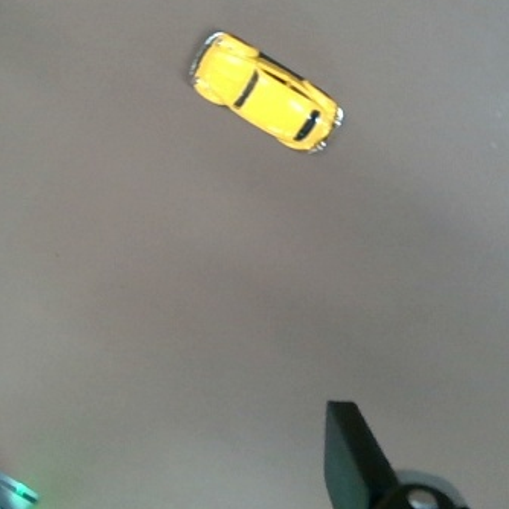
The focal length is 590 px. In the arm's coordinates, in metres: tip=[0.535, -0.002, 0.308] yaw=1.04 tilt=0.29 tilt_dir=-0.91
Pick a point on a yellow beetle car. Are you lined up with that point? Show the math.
Yellow beetle car: at (243, 81)
Spot straight below the gripper: (221, 127)
Offset right in the image ≈ 0.016 m
Offset up in the image ≈ 0.040 m
Image right, in the arm's axes = (cos(yaw), sin(yaw)) = (cos(1.04), sin(1.04)) = (0.506, 0.862)
Image up, in the arm's axes = (-sin(yaw), cos(yaw)) = (-0.862, 0.506)
Move = offset right * image right + offset up * image up = 0.016 * (0.506, 0.862) + 0.040 * (-0.862, 0.506) = (-0.026, 0.034) m
Target = tip + move = (0.535, -0.002) + (-0.026, 0.034) = (0.509, 0.032) m
Distance to move = sqrt((-0.026)^2 + 0.034^2) = 0.043 m
Lined up (within 0.02 m)? 0.043 >= 0.02, so no
